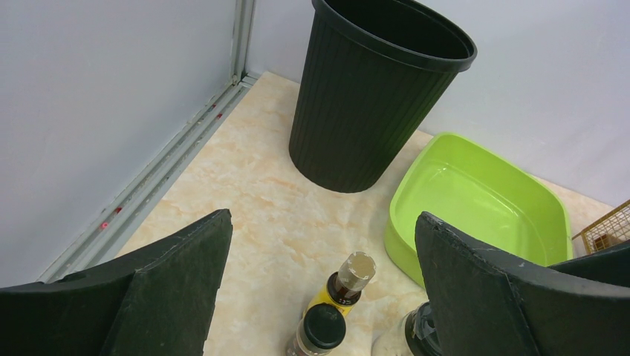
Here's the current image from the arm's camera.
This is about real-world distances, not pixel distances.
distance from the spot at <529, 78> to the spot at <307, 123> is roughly 493 mm
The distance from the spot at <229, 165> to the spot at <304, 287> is 237 mm.
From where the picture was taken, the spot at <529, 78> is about 656 mm away.
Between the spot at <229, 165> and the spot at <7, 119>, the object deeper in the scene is the spot at <229, 165>.
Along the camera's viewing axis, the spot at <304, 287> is 424 mm out.
